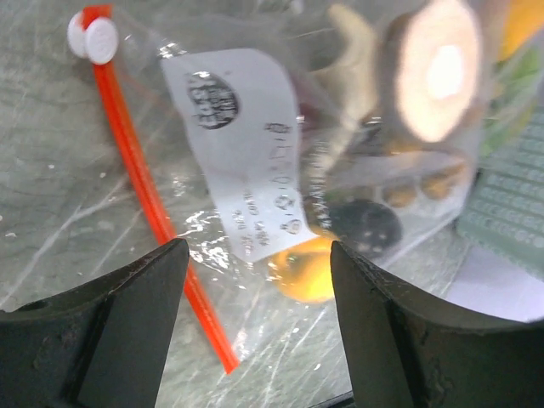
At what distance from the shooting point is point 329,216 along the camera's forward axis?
0.22 metres

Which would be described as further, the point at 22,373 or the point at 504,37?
the point at 504,37

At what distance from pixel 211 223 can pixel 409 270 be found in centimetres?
39.1

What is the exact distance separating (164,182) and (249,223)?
5.6 cm

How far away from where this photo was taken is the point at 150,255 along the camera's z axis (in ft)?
0.40

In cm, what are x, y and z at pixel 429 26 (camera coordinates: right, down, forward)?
(8.6, -9.8, 17.9)

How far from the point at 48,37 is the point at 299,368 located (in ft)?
1.28

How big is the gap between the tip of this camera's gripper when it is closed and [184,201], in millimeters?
85

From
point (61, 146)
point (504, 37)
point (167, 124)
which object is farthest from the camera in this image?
point (504, 37)

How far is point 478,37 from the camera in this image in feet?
0.66

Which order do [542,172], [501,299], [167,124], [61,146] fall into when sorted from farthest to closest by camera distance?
1. [501,299]
2. [542,172]
3. [167,124]
4. [61,146]

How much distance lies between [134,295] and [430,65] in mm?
189

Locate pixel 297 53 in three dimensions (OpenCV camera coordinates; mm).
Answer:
(18, -103, 223)

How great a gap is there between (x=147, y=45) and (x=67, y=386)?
0.498 ft

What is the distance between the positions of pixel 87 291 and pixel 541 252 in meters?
0.56

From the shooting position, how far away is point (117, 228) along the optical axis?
0.616ft

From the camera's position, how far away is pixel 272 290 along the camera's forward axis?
30.4cm

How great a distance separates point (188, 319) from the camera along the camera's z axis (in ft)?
0.82

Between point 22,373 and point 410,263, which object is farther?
point 410,263

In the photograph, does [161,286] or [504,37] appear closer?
[161,286]

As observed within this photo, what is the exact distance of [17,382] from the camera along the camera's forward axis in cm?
5.6

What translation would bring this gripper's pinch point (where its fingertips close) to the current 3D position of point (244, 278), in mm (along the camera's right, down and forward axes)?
(-23, 40, 124)

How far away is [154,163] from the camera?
0.19 metres

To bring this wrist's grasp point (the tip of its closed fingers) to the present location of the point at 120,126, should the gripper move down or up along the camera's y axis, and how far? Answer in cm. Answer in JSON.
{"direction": "up", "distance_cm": 5.9}

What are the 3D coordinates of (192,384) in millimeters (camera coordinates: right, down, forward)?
(-67, 151, 280)

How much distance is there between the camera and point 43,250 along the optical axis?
167mm

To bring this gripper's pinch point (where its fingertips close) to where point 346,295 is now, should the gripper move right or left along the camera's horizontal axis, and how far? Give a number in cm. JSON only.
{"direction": "right", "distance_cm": 2.5}
